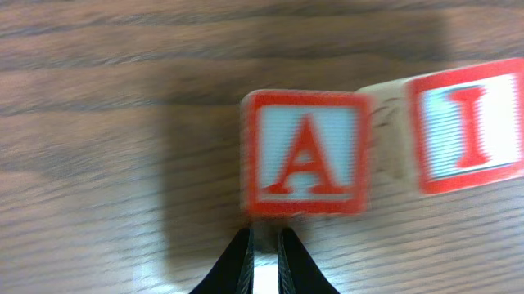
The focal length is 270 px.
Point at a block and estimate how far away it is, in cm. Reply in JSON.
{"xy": [448, 117], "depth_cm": 6.4}
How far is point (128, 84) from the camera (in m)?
0.088
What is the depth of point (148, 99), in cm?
8.9
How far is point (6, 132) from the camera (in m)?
0.088
